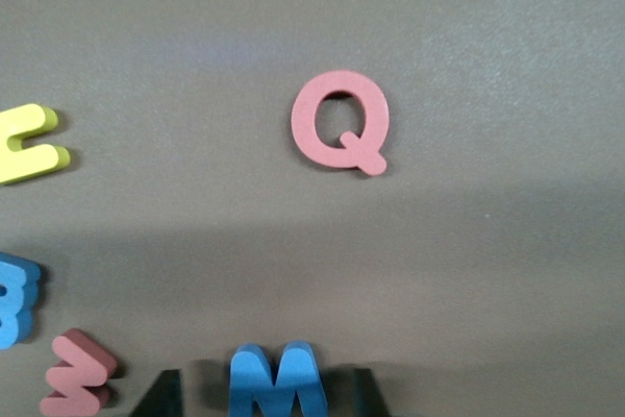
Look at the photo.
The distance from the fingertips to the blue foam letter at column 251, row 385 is 2 cm.
